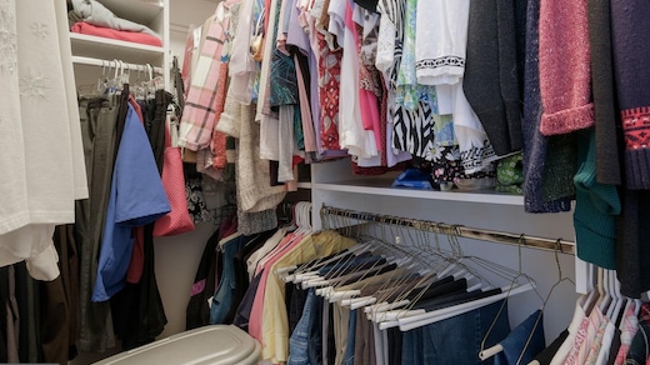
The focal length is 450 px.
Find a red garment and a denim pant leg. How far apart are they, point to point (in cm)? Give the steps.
Red garment: at (116, 34), depth ≈ 162.0 cm
Denim pant leg: at (98, 219), depth ≈ 143.8 cm
Gap in the image plane ≈ 64.2 cm
Depth gap = 162.0 − 143.8 = 18.2 cm
Distance = √(gap in the image plane² + depth gap²) = √(64.2² + 18.2²) = 66.7 cm
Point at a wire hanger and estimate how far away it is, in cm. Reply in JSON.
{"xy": [535, 363], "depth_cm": 86.0}
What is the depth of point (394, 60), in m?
0.959
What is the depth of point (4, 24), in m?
0.662
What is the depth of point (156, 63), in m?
1.791
